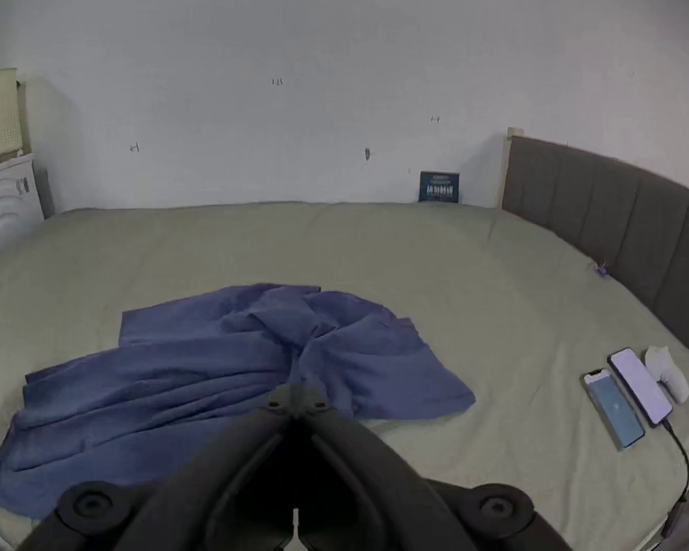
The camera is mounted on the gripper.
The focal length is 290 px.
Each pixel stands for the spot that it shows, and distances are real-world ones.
The distance of point (505, 432) from point (289, 358) is about 0.283 m.
A string stretched from point (75, 371) to point (140, 229) would measure 0.628 m.
Measured from the camera, point (164, 268) is 0.559 m away.
From the viewpoint of this photo, point (140, 229) is 0.761 m away.
From where the picture was taken, point (140, 69) is about 0.768 m away.
The estimated depth of point (289, 358) from the camera is 0.363 m.
The depth of point (505, 432) is 0.287 m.
The real-world distance between point (140, 69) and point (409, 453) is approximately 1.408 m.
